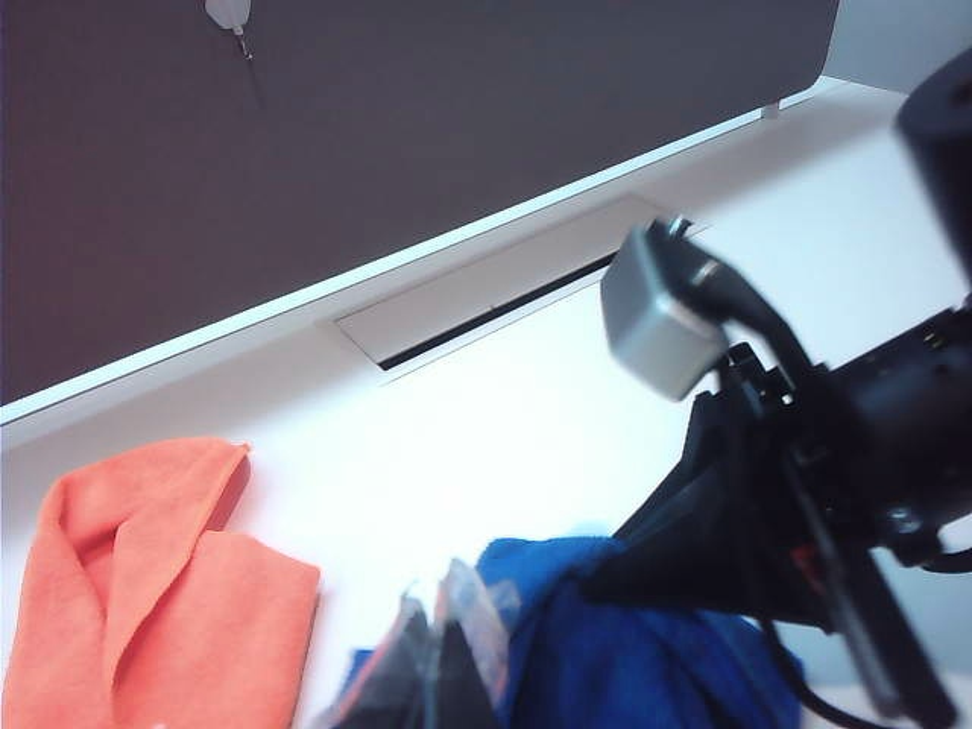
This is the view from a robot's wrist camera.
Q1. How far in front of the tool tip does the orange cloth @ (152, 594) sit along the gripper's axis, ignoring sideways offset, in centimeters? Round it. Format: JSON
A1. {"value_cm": 20}

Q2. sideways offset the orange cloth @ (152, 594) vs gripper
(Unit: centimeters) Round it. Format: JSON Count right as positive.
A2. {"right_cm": -18}

